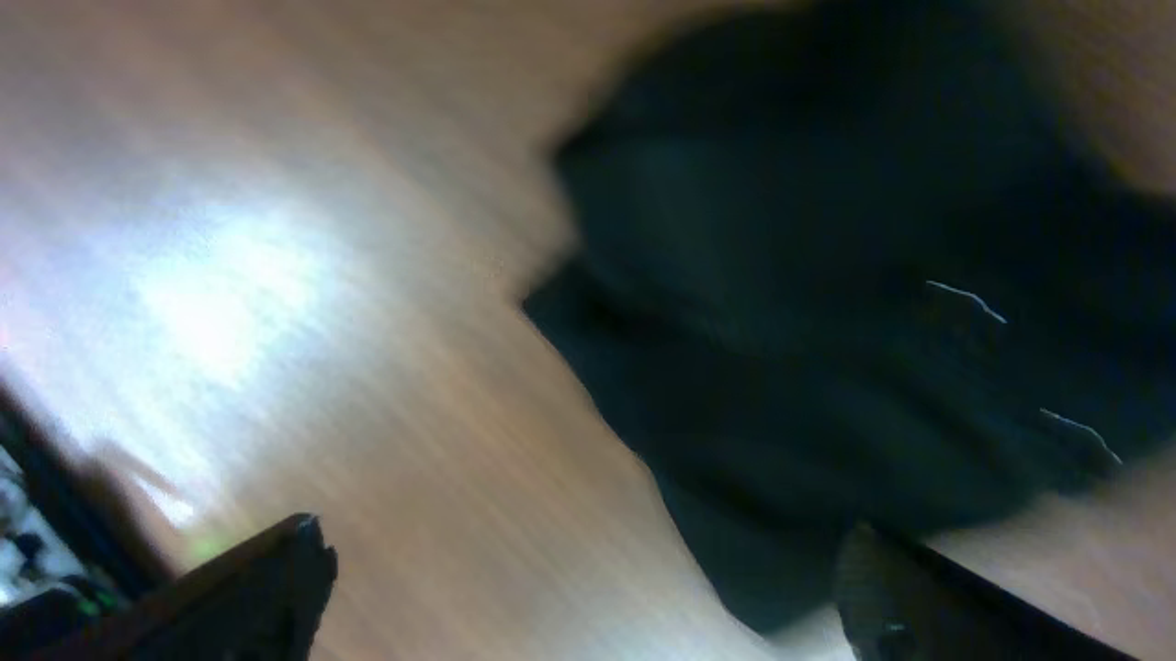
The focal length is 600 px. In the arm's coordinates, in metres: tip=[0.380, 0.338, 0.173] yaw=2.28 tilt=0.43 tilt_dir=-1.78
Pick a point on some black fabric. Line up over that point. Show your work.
Black fabric: pixel (855, 314)
Spot straight below the gripper: (692, 373)
Offset right in the image ≈ 0.067 m
Offset up in the image ≈ 0.028 m
Image right, in the arm's axes = (cos(yaw), sin(yaw)) = (cos(2.28), sin(2.28)) = (-0.651, 0.759)
Image up, in the arm's axes = (-sin(yaw), cos(yaw)) = (-0.759, -0.651)
Move = offset right · image right + offset up · image up = 0.067 · (-0.651, 0.759) + 0.028 · (-0.759, -0.651) = (-0.065, 0.033) m
Goal = tip + move = (0.380, 0.338) + (-0.065, 0.033) = (0.315, 0.371) m
Length of the move = √((-0.065)² + 0.033²) = 0.073 m
Lined up to begin with (within 0.02 m)? 0.073 ≥ 0.02, so no
